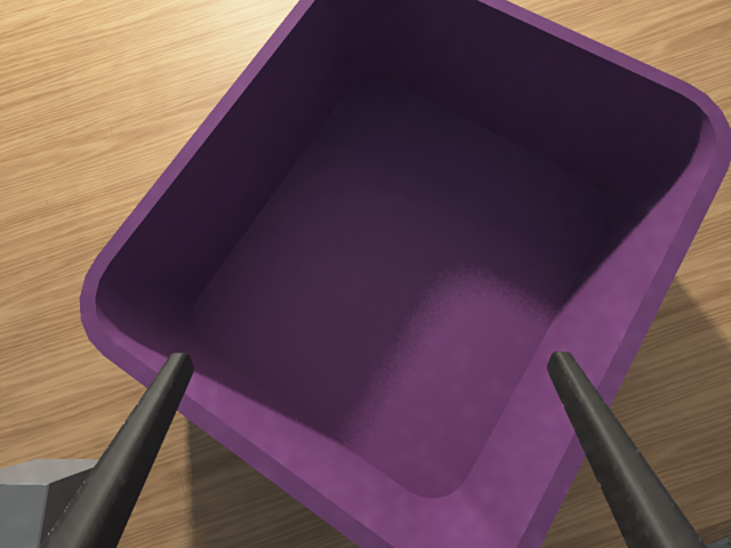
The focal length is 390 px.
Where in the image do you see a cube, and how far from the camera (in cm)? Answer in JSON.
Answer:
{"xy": [37, 498], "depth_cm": 19.0}

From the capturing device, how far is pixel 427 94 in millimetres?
276

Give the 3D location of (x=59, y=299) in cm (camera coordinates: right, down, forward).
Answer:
(-20.5, 1.7, 26.3)

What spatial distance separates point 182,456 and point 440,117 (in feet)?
0.913

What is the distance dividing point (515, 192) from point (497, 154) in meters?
0.030

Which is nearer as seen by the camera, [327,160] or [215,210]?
[215,210]

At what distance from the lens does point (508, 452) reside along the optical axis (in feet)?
0.631

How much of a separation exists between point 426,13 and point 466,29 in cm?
2.5

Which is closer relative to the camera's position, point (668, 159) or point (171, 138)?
point (668, 159)

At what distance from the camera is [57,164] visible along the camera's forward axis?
11.25 inches

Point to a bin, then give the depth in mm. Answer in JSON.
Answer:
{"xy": [412, 259], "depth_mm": 255}

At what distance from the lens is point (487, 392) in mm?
235

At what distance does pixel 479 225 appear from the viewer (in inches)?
10.15

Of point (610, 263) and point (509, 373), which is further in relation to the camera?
point (509, 373)

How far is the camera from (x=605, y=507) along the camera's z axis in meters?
0.221

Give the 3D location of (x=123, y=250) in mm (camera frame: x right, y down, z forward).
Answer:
(-108, -10, 176)

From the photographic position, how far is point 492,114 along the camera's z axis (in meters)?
0.257

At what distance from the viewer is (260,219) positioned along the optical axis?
266 mm

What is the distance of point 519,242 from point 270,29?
24.7 centimetres
